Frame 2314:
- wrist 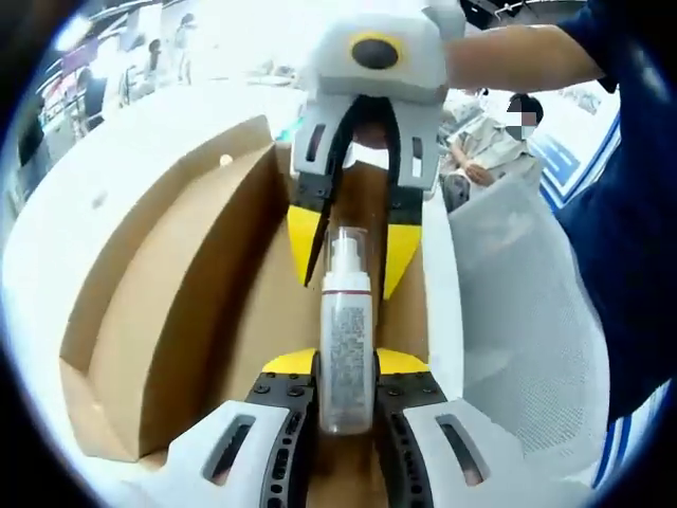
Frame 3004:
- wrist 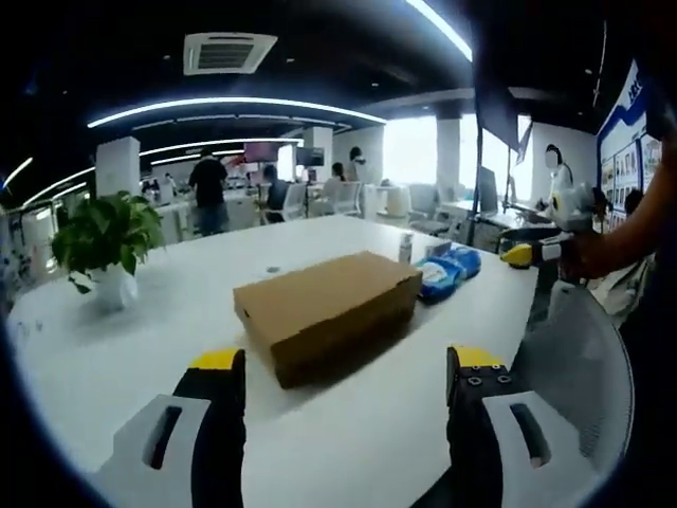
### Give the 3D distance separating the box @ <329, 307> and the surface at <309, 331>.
Looks like 4.9 cm.

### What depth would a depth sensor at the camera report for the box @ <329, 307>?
Looks like 29.5 cm.

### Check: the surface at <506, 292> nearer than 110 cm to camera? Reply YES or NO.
YES

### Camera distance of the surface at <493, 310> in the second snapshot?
It's 40.9 cm away.

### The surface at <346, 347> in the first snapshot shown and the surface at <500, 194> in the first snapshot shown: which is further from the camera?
Farther: the surface at <500, 194> in the first snapshot shown

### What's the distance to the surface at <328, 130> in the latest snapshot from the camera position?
The camera is 601.6 cm from the surface at <328, 130> in the latest snapshot.

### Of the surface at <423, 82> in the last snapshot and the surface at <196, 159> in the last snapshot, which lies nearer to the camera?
That would be the surface at <423, 82> in the last snapshot.

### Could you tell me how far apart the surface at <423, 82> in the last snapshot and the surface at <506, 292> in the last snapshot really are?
I get 416.7 cm.

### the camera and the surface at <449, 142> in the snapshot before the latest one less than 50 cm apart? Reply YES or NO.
NO

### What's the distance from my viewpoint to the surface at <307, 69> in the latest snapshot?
Around 267.5 cm.

